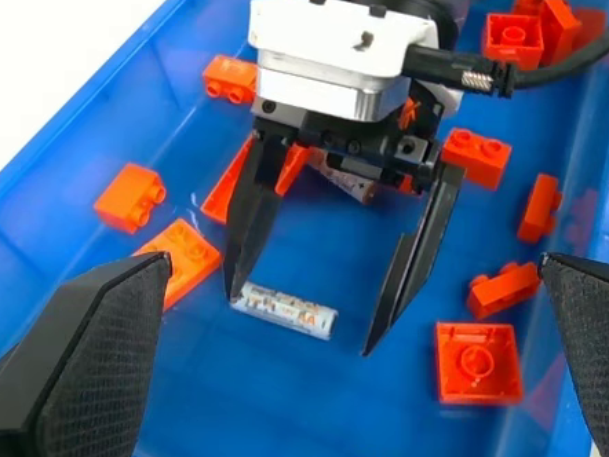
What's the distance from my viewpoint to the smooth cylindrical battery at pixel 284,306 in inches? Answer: I'd estimate 9.3 inches.
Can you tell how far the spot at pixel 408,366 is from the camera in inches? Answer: Estimated at 8.8 inches.
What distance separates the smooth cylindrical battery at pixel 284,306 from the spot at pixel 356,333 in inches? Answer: It's about 1.3 inches.
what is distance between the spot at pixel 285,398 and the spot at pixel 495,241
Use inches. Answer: About 4.7 inches.
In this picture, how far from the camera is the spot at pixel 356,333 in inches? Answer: That's 9.3 inches.
